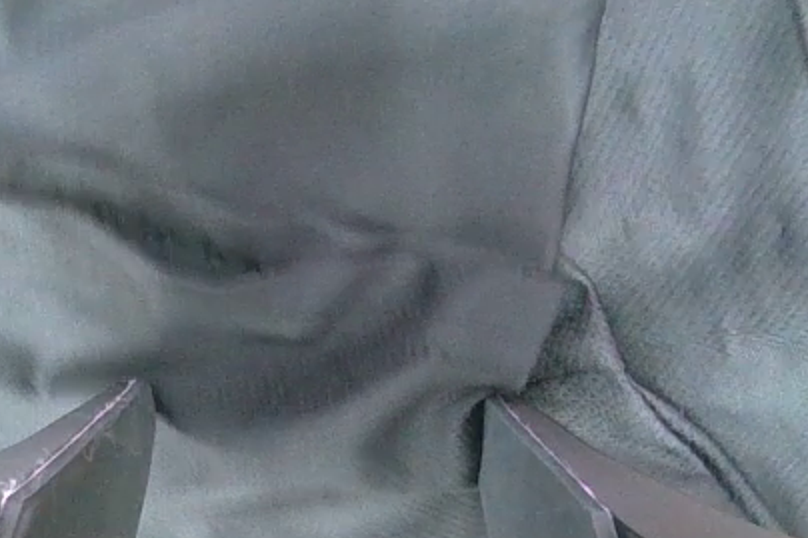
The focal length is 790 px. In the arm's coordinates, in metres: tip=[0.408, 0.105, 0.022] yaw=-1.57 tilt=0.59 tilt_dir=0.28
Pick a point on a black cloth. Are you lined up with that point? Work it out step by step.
Black cloth: at (345, 137)
Where the gripper would land: (308, 405)
Offset right in the image: about 0.005 m
Offset up in the image: about 0.050 m
Image right, in the arm's axes = (cos(yaw), sin(yaw)) = (cos(-1.57), sin(-1.57)) = (0.001, -1.000)
Image up, in the arm's axes = (-sin(yaw), cos(yaw)) = (1.000, 0.001)
Move = offset right * image right + offset up * image up = 0.005 * (0.001, -1.000) + 0.050 * (1.000, 0.001) = (0.050, -0.005) m
Goal = tip + move = (0.408, 0.105) + (0.050, -0.005) = (0.458, 0.100) m
Distance to move = sqrt(0.050^2 + (-0.005)^2) = 0.050 m
Lined up (within 0.02 m)? 0.050 >= 0.02, so no
